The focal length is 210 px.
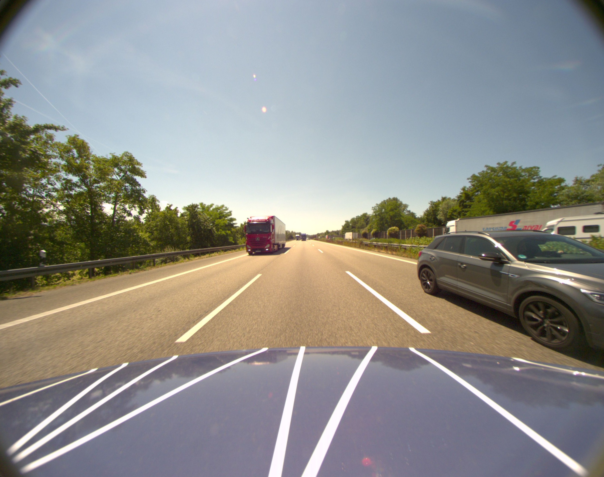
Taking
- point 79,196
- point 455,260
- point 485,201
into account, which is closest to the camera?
point 455,260

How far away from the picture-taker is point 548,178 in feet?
112

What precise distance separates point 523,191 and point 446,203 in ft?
52.5

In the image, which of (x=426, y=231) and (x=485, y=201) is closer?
(x=485, y=201)

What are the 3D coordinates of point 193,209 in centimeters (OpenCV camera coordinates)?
(-1499, -429, 2893)

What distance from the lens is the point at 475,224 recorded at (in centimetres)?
2531

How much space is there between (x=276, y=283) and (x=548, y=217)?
24052 millimetres

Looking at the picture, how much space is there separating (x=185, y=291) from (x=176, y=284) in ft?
4.75

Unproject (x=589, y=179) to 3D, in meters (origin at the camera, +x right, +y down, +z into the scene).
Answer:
(37.60, -8.03, 27.86)

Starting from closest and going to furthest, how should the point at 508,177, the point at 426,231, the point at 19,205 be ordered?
the point at 19,205 → the point at 508,177 → the point at 426,231

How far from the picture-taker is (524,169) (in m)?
33.2

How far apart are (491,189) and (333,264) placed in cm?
3364

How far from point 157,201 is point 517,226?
32370 mm

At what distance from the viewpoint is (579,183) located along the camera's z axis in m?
28.4

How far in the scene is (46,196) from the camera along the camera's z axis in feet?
41.7

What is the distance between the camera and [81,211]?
14.1 m

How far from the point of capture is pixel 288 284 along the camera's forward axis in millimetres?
7597

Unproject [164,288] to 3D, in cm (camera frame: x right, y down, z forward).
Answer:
(-500, 170, 763)

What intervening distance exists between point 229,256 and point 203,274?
10.2 m

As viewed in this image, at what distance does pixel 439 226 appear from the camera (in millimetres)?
45253

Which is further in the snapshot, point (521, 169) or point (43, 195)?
point (521, 169)

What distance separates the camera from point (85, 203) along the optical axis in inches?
517

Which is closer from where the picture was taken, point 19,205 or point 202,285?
point 202,285
